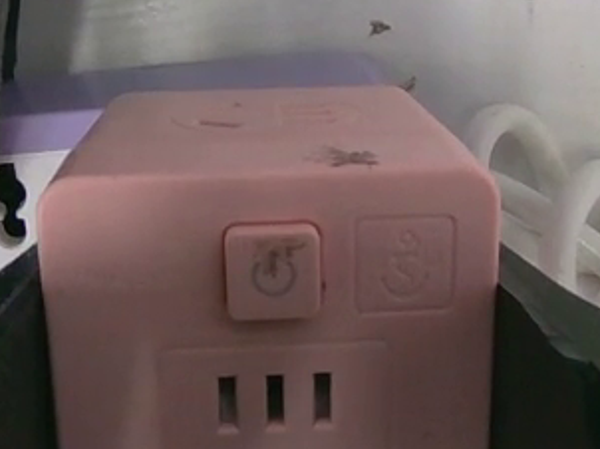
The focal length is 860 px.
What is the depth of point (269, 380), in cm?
11.1
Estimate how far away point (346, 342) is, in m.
0.11
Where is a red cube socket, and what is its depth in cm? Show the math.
Pixel: (271, 219)
Edges: (49, 338), (490, 325)
Size in pixels = √((490 − 49)² + (338 − 325)²) = 441 px
Real size ≈ 5.5 cm
Depth = focal length × real size / size in pixels = 860 × 5.5 / 441 = 10.7 cm
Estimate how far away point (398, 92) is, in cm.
15.6
